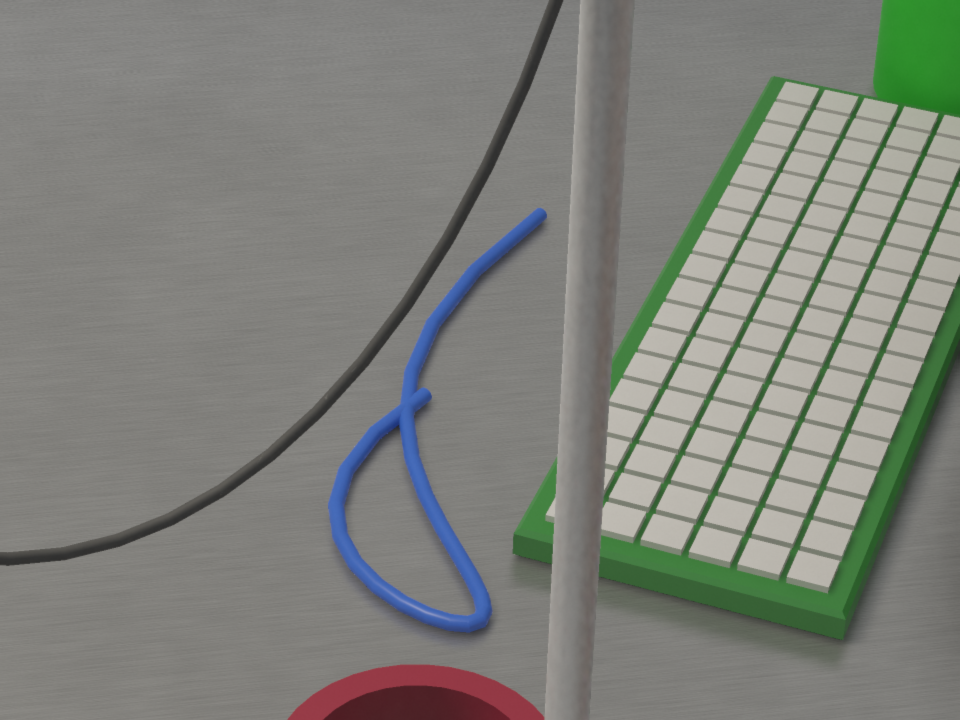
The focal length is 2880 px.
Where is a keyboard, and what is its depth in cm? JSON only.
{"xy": [784, 364], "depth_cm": 117.4}
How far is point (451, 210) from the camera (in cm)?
128.8
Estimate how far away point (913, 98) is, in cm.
134.7
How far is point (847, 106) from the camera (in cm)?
133.4
